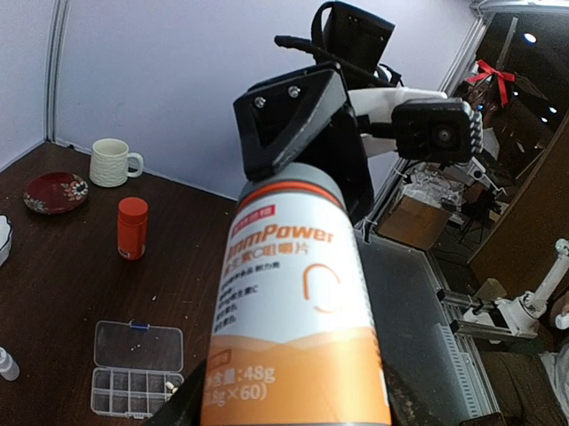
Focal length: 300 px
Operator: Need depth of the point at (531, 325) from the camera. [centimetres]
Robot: That's 70.6 cm.
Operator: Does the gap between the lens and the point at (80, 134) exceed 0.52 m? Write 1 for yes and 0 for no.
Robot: 1
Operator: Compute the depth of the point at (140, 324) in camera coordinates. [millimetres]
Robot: Somewhere near 405 mm.
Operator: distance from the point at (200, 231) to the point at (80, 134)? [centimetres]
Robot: Estimated: 51.8 cm.
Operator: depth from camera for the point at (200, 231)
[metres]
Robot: Estimated at 0.630 m.
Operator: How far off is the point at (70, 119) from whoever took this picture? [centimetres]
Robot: I'd say 67.9 cm.
